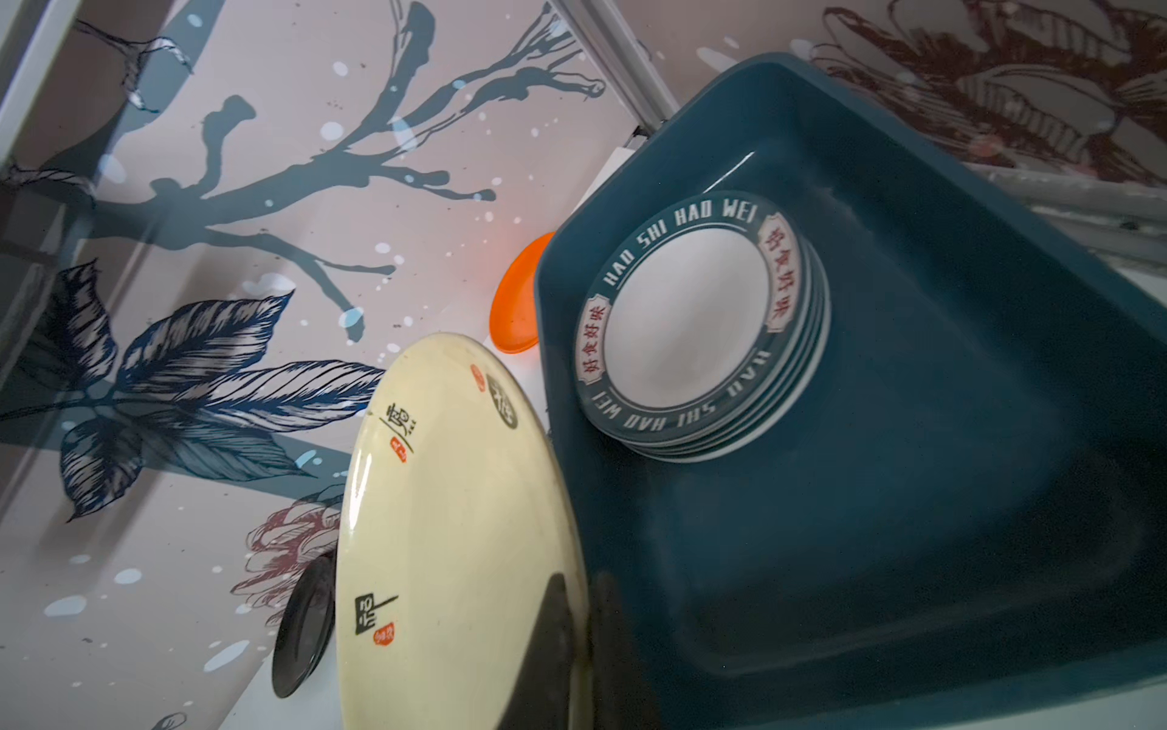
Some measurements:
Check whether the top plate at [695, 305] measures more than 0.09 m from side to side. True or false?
true
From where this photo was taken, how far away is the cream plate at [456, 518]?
~0.148 m
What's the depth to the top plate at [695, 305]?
~0.297 m
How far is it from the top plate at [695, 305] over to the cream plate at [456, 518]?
~0.215 m
